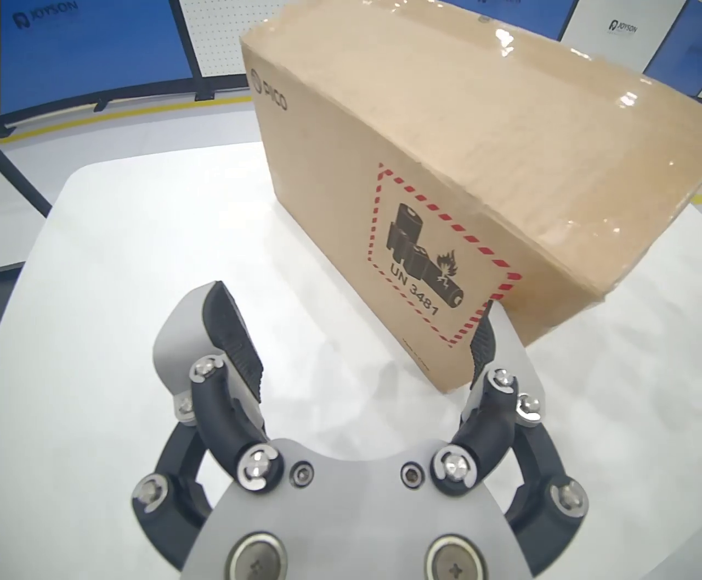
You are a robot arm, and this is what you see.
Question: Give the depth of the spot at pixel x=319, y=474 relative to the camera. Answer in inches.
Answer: 2.2 in or so.

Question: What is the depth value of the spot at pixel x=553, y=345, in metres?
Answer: Somewhere near 0.249 m.

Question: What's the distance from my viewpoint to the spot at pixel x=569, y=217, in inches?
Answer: Depth: 3.7 in.

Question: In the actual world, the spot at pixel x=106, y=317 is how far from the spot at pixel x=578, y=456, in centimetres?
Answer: My estimate is 43.8 cm.

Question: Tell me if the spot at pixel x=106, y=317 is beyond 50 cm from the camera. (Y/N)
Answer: N

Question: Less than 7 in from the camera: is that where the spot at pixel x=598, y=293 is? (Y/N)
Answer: Y

